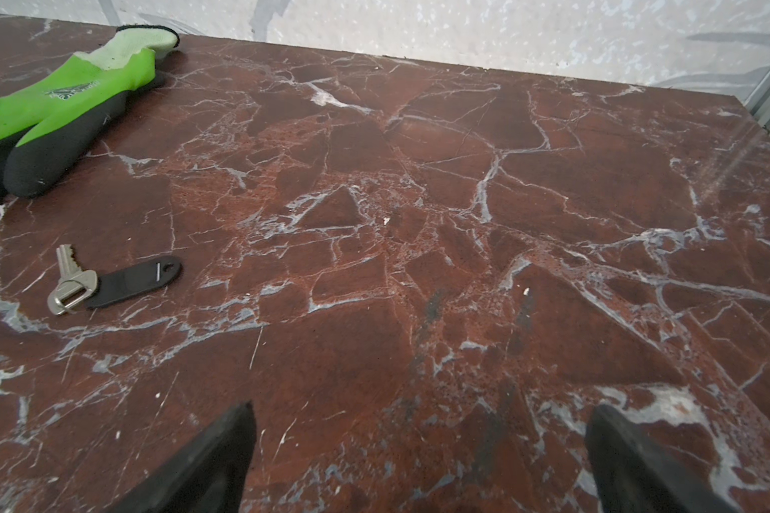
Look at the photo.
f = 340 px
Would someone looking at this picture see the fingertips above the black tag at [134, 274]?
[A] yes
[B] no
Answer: [B]
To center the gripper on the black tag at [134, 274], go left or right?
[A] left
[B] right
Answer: [A]
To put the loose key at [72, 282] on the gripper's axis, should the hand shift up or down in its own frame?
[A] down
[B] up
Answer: [A]
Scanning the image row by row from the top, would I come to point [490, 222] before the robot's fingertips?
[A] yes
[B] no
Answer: [A]
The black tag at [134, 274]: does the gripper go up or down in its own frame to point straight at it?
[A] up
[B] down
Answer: [B]
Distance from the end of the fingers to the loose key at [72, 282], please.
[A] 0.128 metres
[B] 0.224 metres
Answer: [B]
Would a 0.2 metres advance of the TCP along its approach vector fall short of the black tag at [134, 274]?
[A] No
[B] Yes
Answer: [A]
